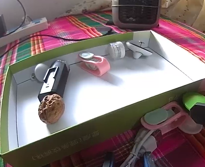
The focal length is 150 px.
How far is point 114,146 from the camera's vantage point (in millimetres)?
127

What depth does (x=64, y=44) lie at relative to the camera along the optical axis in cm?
30.3

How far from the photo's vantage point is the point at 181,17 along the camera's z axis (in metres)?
0.704

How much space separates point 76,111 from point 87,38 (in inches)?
8.17

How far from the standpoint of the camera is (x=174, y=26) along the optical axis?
419mm

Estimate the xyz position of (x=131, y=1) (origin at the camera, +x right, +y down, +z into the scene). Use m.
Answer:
(0.057, -0.195, 0.322)

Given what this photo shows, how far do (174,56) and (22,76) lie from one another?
0.228 m

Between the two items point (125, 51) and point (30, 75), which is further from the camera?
point (125, 51)

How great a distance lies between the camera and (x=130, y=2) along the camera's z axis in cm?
32.3

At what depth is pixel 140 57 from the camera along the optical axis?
0.245 m

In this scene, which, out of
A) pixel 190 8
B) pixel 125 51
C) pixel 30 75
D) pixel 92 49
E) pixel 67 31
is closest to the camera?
pixel 30 75

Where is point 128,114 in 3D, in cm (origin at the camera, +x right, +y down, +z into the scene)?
(2.0, 2.4, 11.9)

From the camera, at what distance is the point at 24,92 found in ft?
0.633

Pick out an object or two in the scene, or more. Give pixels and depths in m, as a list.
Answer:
- green-walled box (78, 140): 0.112 m
- pink clip (160, 118): 0.124 m
- power strip (11, 37): 0.382 m

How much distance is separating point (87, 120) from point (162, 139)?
7.5 cm

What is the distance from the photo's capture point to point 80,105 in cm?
16.7

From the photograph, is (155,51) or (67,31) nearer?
(155,51)

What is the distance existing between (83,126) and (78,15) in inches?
20.26
